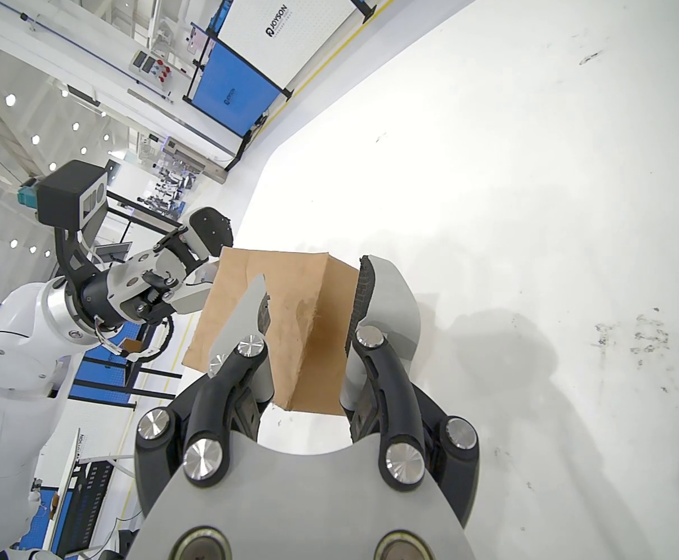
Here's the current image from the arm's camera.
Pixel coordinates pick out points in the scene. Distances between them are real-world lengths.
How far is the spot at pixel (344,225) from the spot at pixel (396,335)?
approx. 201 millimeters
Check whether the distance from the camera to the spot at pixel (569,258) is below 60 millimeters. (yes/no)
no
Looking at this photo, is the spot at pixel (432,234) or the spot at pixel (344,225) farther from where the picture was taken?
the spot at pixel (344,225)
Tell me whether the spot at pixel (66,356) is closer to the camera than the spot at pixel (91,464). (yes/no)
yes
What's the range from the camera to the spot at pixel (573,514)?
approx. 100 millimeters
